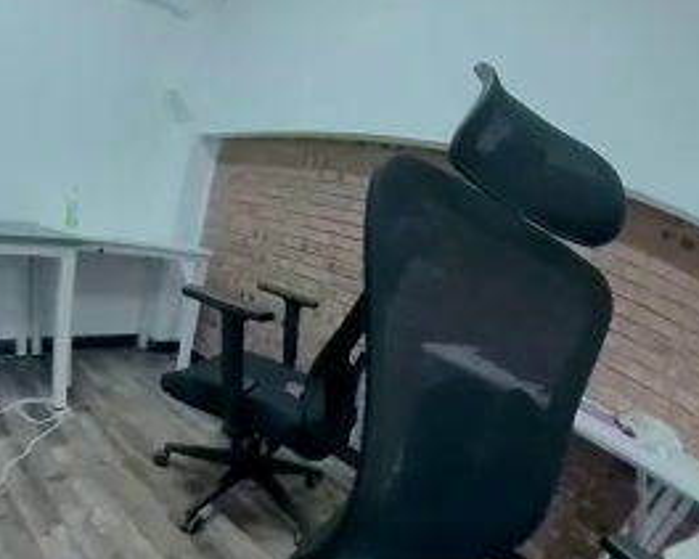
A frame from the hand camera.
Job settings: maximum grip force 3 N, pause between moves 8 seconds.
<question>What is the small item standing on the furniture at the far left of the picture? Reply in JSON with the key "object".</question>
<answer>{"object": "bottle"}</answer>
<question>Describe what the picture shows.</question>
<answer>A tilted view of a room with black office chairs, white tables, a wood-look floor and a brick-patterned section of wall below plain white.</answer>
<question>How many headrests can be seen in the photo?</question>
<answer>One headrest</answer>
<question>In this photo, does the white table located at [1, 245] lie less than 0.62 m from the point the shot was taken from?</question>
<answer>No</answer>
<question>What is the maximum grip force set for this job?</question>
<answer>3 N</answer>
<question>quick q: pixel [59, 147] under 4 m from the cam?</question>
<answer>Yes</answer>
